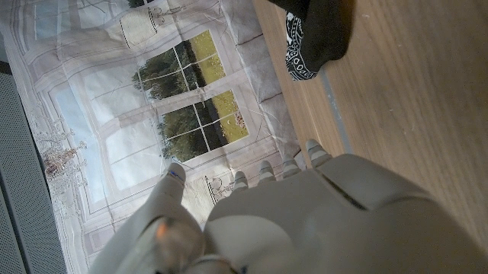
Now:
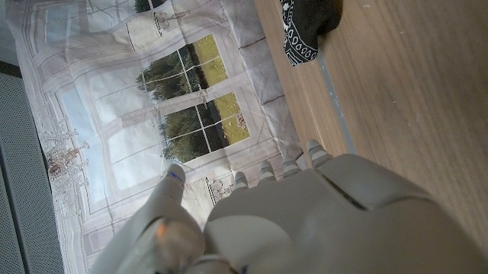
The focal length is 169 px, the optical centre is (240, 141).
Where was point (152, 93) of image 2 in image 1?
[149, 91]
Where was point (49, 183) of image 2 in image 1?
[47, 184]
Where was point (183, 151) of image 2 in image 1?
[182, 150]
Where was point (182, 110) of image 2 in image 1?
[180, 109]
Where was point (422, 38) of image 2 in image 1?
[419, 53]
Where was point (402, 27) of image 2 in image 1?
[400, 40]
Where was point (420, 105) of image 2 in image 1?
[415, 115]
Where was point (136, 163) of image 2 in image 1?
[135, 163]
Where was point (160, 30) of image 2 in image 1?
[155, 26]
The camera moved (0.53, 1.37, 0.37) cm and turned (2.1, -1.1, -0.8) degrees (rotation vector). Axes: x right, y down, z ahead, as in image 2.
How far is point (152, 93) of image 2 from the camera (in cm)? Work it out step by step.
Match in image 1: (149, 91)
Lens distortion: small
Corrected for the turn = (149, 91) rotated by (-2.1, 1.1, 0.8) degrees = (155, 97)
Parallax in y = 97 - 93 = 4 px, too small to triangulate
Estimated depth ≈ 52.7 cm
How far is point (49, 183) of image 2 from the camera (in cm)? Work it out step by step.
Match in image 1: (47, 184)
Lens distortion: small
Corrected for the turn = (47, 184) rotated by (-2.1, 1.1, 0.8) degrees = (52, 187)
Parallax in y = 187 - 183 = 4 px, too small to triangulate
Estimated depth ≈ 58.5 cm
